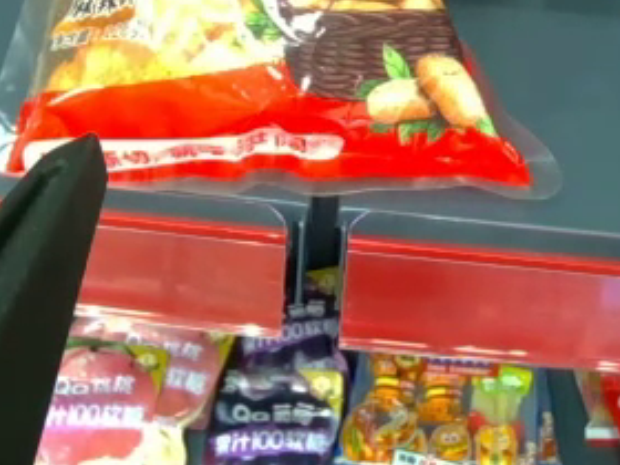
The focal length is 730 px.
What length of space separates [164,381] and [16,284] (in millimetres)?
567

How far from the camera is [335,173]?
25.2 centimetres

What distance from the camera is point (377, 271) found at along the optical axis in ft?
0.81

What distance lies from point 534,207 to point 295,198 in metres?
0.08

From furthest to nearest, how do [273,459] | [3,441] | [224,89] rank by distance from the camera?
[273,459], [224,89], [3,441]

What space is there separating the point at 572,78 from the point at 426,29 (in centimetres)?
9.4

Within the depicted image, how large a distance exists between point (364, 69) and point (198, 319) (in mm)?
107

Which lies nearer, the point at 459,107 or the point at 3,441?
the point at 3,441

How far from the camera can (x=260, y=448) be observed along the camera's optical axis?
61.0 centimetres

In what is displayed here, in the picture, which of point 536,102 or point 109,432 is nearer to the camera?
point 536,102

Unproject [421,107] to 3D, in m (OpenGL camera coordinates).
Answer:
(0.038, 0.043, -0.244)

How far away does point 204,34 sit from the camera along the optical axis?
240 millimetres

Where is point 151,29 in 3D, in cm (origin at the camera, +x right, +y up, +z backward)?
(-5.4, 6.9, -24.5)

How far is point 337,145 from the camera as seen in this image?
24.9cm

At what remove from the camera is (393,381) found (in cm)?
62.3

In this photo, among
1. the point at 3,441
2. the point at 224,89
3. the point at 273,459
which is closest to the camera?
the point at 3,441

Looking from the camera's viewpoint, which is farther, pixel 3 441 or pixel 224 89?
pixel 224 89

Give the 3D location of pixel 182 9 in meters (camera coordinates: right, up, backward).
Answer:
(-0.043, 0.075, -0.242)

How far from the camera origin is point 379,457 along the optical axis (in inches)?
23.31

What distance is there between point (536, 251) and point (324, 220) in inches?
2.88

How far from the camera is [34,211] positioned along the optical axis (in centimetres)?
10.5

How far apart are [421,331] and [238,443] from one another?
400mm

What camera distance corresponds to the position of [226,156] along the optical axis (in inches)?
10.01
